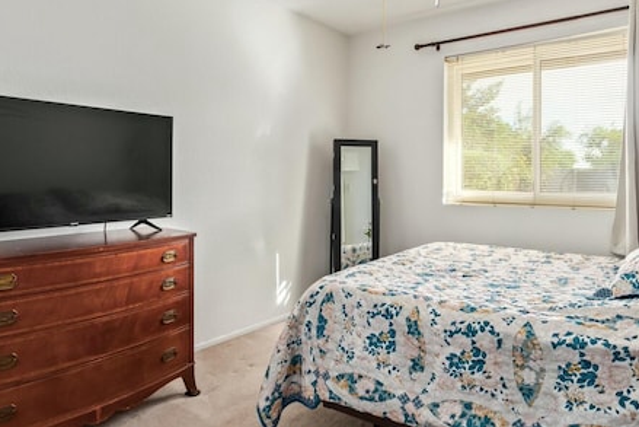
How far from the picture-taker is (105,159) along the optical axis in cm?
245

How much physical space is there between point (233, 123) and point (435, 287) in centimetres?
204

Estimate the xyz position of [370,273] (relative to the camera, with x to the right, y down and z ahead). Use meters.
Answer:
(0.28, 0.31, 2.29)

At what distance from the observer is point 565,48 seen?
3015mm

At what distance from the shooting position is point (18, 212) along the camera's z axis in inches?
85.1

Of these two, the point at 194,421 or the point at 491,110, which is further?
the point at 491,110

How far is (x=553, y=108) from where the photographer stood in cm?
312

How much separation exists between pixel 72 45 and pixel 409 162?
2.64 meters

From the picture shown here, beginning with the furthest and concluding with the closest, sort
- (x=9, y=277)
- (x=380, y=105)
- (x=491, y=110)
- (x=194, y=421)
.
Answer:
(x=380, y=105) → (x=491, y=110) → (x=194, y=421) → (x=9, y=277)

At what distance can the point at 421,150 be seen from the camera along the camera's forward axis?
3.86 metres

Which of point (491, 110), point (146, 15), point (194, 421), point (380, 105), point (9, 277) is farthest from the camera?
point (380, 105)

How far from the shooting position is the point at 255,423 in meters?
2.31

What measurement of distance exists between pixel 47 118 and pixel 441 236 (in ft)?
9.54

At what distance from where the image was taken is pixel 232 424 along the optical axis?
2.30 metres

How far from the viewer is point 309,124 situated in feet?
13.0

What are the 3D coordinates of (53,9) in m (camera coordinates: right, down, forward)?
(-1.40, -1.09, 2.44)

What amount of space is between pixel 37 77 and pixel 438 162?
2.85 meters

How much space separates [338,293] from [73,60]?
1.94 metres

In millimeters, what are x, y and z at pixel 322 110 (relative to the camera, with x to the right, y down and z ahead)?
(41, -983, 4098)

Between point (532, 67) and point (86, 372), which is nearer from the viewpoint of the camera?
point (86, 372)

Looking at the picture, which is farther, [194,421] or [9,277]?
[194,421]

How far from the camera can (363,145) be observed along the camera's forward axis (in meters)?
3.96

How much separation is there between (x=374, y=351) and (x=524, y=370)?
620 mm
